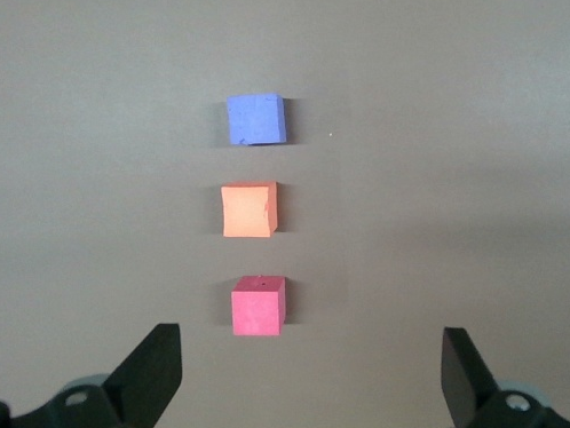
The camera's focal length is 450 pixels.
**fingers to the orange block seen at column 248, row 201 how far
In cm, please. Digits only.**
40

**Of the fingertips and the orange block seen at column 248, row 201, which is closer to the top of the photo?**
the orange block seen at column 248, row 201

